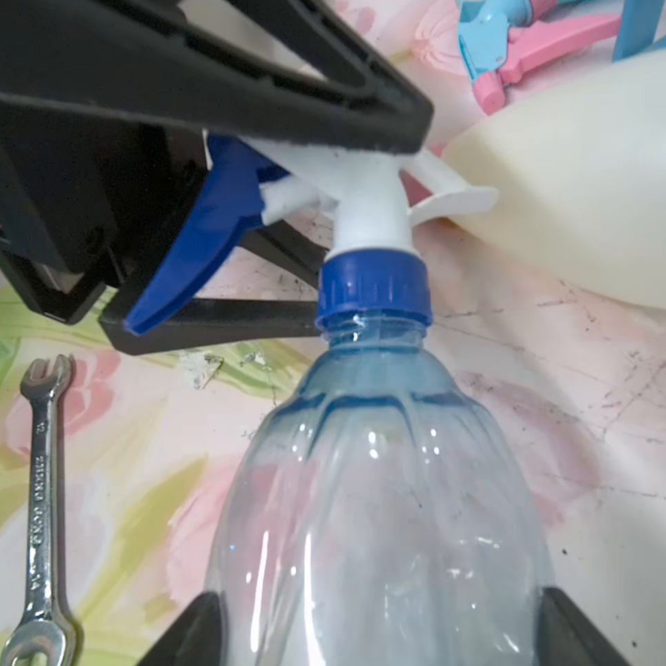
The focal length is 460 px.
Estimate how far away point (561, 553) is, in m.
0.16
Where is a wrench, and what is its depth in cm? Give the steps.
Position in the image: (43, 634)
Endpoints: (38, 653), (60, 355)
Size in pixels = √((60 - 38)² + (653 - 355)²) = 299 px
Actual size ≈ 13.0 cm
Distance from the camera = focal length × actual size / size in pixels = 460 × 13.0 / 299 = 20.0 cm
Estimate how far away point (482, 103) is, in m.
0.25
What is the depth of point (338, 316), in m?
0.11
